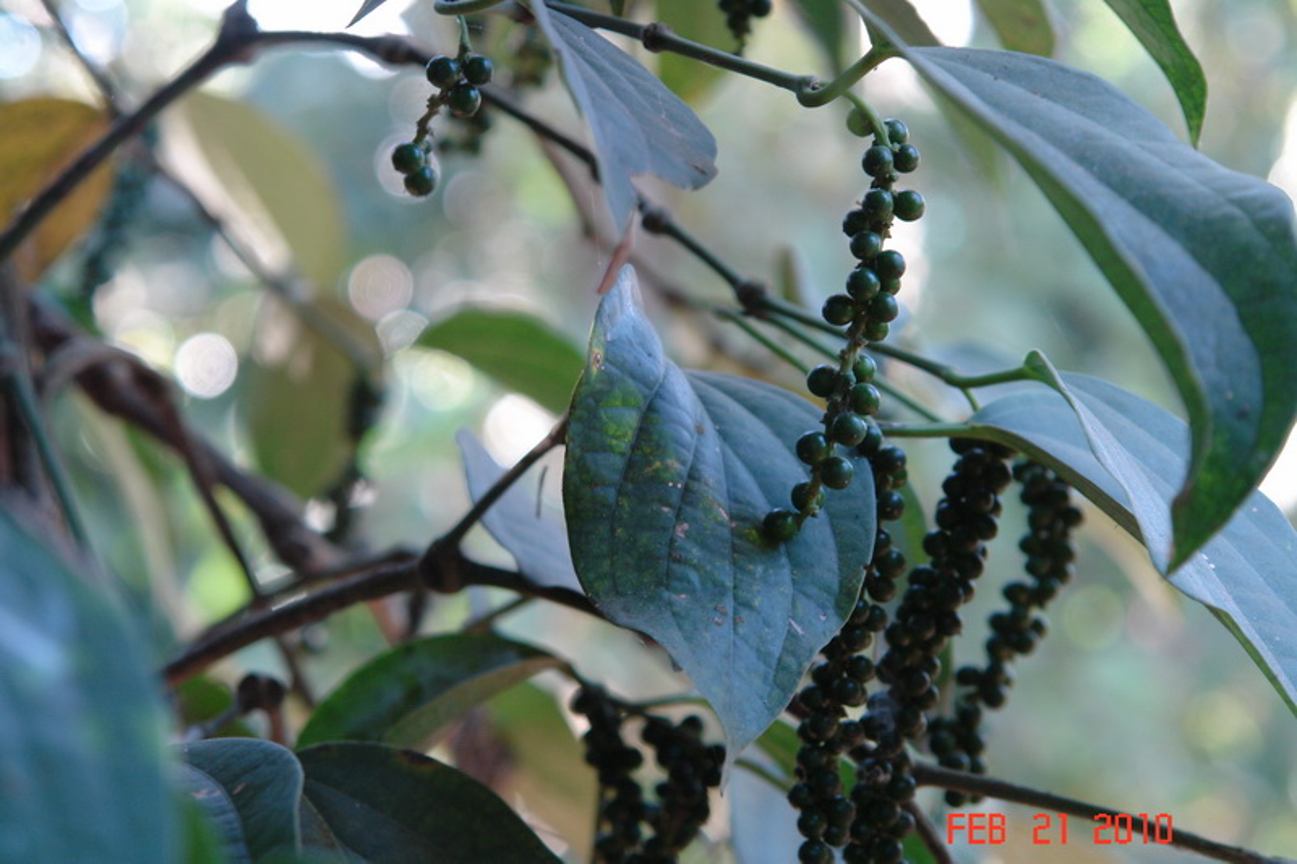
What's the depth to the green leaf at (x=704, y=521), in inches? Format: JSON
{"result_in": 18}
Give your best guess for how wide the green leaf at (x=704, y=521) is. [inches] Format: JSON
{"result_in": 3}
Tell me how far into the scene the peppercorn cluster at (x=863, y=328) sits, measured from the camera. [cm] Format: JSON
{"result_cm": 45}
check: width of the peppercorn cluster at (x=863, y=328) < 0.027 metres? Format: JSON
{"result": true}
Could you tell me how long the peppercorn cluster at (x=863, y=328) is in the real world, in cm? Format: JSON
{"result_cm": 10}
